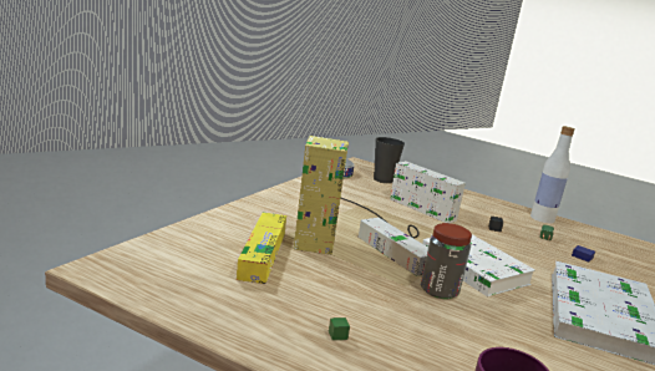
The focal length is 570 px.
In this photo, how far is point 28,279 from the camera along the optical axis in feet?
6.992

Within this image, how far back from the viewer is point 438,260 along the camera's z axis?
0.898 metres

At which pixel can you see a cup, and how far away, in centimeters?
[386,158], 144.3 centimeters

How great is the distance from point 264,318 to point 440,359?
9.94 inches

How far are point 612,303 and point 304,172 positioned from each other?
0.566 metres

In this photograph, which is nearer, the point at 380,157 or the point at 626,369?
the point at 626,369

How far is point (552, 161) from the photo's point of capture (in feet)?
4.305

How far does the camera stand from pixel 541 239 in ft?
4.049

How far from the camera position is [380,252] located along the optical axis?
1.063m

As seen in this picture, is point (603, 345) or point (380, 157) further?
point (380, 157)

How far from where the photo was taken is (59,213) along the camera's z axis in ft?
8.853

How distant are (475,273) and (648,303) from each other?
0.990 feet

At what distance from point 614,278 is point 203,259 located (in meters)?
0.741

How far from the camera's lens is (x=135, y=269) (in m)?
0.894

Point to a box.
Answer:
[427, 192]

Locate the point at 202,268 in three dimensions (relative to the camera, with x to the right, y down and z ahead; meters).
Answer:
(-0.200, 0.133, 0.923)

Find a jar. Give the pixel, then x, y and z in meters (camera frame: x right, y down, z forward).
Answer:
[446, 260], at (0.190, 0.120, 0.892)

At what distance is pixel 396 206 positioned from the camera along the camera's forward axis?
4.333ft

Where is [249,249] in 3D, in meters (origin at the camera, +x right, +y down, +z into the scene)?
(-0.124, 0.104, 0.923)
